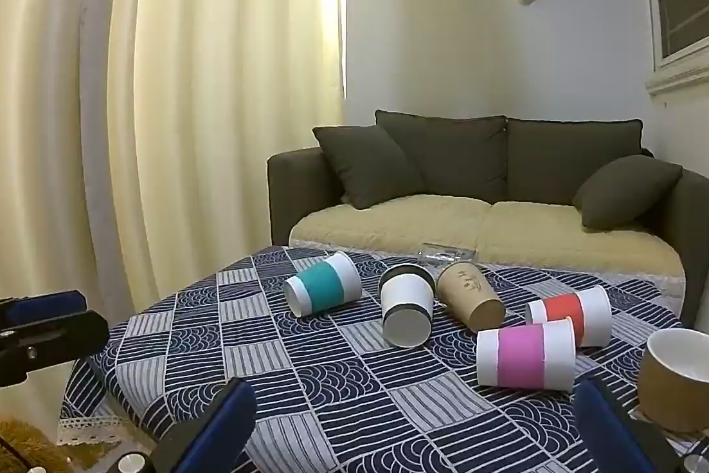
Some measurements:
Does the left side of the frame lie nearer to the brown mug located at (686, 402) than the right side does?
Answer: no
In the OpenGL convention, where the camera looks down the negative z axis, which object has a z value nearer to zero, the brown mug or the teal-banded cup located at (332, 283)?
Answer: the brown mug
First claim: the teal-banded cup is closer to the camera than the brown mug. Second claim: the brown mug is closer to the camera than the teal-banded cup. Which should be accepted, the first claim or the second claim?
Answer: the second claim
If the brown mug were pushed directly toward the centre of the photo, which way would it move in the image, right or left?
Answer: left
